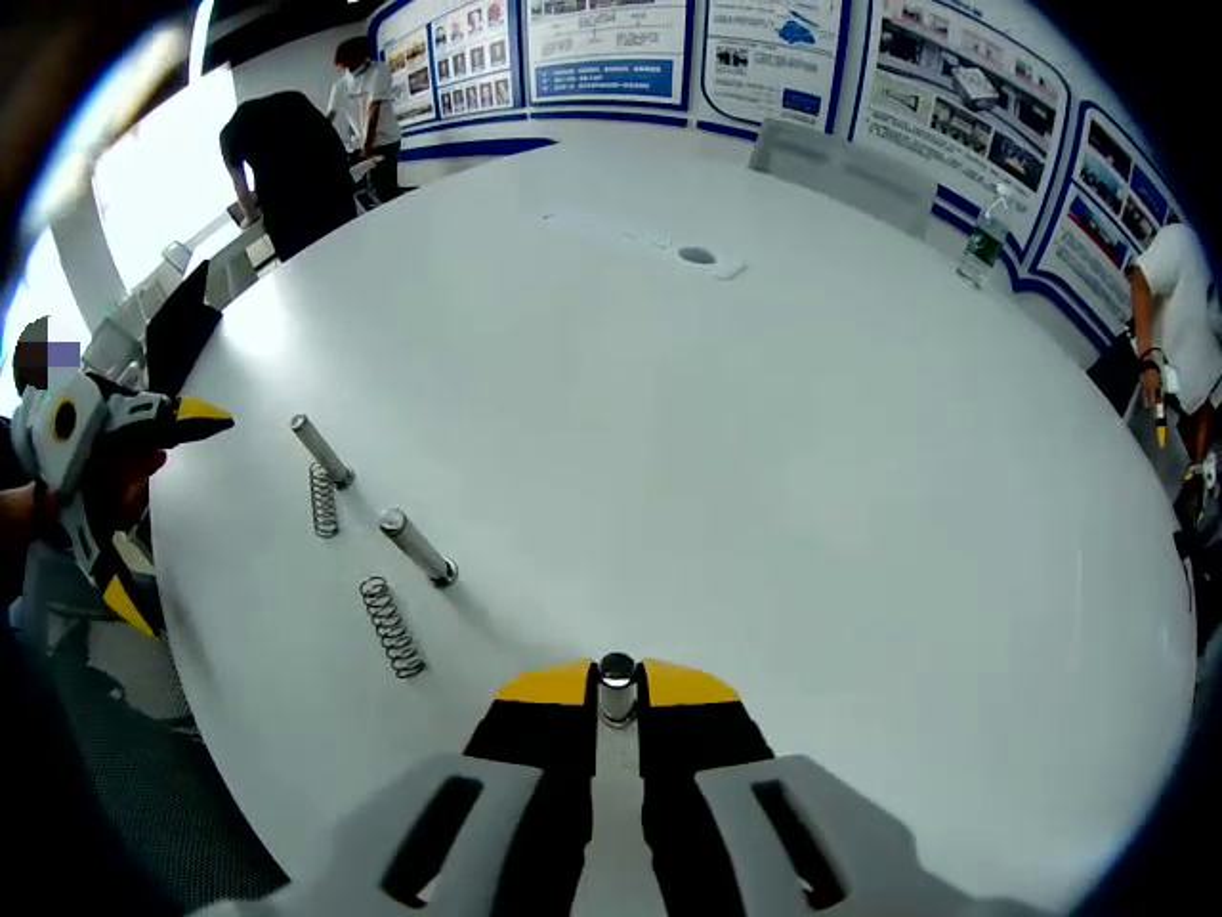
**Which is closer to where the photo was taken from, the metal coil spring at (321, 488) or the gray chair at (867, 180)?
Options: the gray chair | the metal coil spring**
the metal coil spring

